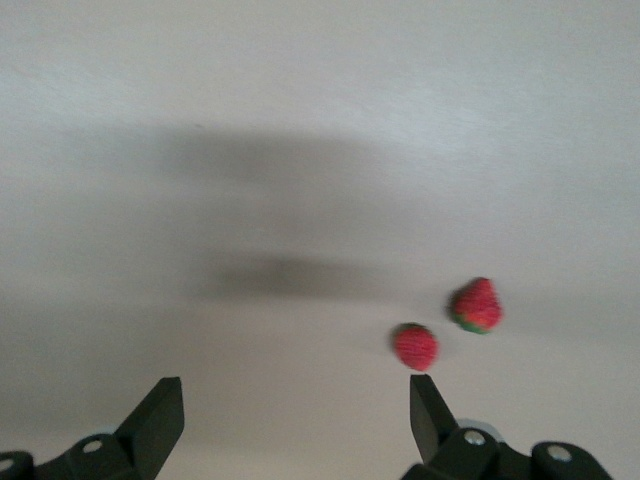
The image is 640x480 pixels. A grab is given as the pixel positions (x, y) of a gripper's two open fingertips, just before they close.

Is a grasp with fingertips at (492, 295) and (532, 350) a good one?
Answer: No

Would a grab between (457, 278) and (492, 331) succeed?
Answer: Yes

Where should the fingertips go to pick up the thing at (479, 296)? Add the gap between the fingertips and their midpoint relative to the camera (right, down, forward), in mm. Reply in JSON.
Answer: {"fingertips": [[448, 266], [499, 342]], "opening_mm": 72, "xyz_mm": [110, 46, 280]}

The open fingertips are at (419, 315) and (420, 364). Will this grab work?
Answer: Yes

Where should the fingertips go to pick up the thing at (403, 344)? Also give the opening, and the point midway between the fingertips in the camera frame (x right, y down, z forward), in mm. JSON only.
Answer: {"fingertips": [[374, 347], [454, 334]], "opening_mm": 60, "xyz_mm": [69, 75, 290]}

